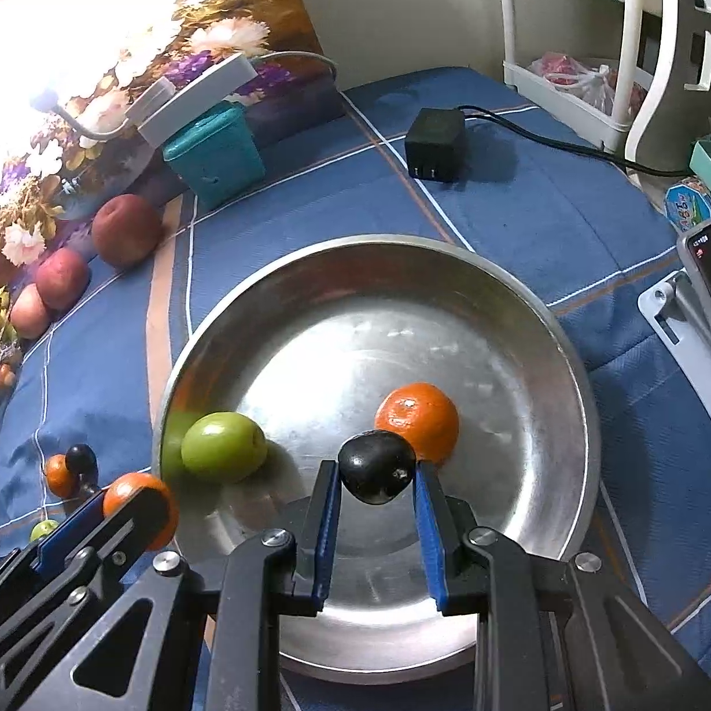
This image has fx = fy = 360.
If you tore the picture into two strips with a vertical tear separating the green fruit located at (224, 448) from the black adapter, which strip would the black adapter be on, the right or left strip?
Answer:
right
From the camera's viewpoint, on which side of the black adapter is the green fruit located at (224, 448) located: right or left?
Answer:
left
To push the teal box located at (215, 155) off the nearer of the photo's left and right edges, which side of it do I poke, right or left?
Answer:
right
